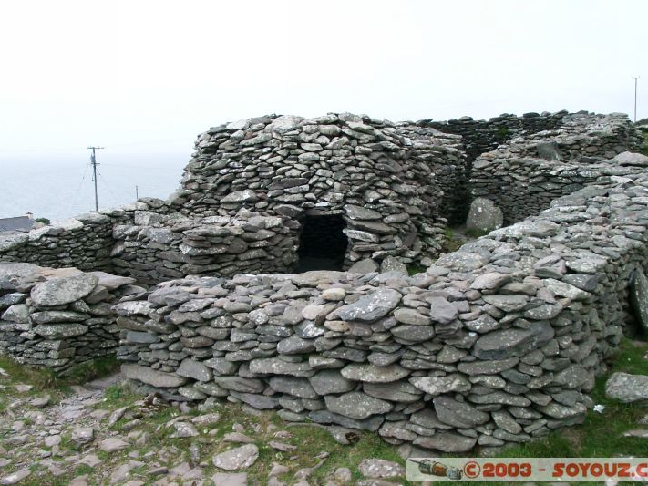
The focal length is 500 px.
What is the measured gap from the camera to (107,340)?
876cm

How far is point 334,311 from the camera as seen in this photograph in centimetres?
611

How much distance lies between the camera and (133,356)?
25.5ft

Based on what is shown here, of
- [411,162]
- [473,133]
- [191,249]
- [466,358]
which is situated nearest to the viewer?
[466,358]

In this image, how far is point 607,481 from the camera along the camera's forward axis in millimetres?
5259

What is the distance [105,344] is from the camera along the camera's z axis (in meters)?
8.75

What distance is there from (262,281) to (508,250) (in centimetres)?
386

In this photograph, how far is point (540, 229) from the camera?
8.81 meters

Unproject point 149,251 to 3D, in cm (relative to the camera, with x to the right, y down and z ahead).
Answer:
(-387, 18, 1117)

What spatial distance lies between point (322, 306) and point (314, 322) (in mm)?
267

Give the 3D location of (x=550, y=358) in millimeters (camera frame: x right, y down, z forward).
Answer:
(2556, 1309, 5725)

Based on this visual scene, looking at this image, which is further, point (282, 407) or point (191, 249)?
point (191, 249)

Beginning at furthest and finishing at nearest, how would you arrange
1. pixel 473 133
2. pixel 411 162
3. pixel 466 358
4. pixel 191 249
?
pixel 473 133, pixel 411 162, pixel 191 249, pixel 466 358

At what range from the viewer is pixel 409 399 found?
18.7ft

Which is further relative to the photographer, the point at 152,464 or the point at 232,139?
the point at 232,139

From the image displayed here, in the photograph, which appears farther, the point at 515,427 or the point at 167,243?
the point at 167,243

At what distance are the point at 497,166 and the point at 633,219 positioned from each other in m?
6.01

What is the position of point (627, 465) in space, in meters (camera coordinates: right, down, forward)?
(3.27, 2.40, 5.46)

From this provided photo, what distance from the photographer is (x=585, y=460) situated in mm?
5508

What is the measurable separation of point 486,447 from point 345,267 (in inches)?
237

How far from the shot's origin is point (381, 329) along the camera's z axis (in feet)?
18.6

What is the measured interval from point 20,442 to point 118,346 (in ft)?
8.53

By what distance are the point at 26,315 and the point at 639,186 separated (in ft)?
41.6
